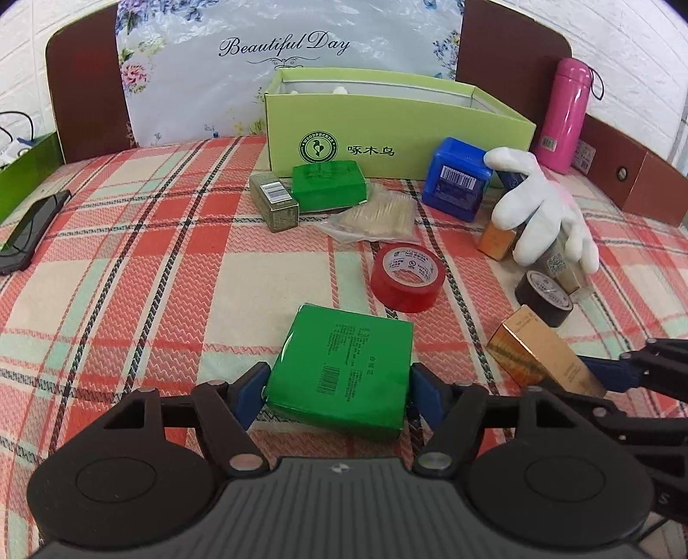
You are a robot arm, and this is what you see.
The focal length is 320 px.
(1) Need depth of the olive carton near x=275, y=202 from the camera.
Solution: 9.2 inches
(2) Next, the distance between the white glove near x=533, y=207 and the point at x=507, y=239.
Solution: 1.5 inches
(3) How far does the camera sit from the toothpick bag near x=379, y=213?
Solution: 9.7 inches
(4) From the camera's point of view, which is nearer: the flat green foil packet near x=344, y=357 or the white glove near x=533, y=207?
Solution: the flat green foil packet
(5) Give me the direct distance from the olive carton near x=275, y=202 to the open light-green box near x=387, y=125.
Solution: 5.2 inches
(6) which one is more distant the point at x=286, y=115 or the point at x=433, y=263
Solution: the point at x=286, y=115
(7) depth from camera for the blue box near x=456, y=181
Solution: 9.9 inches
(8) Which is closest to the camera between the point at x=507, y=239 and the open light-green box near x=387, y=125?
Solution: the point at x=507, y=239
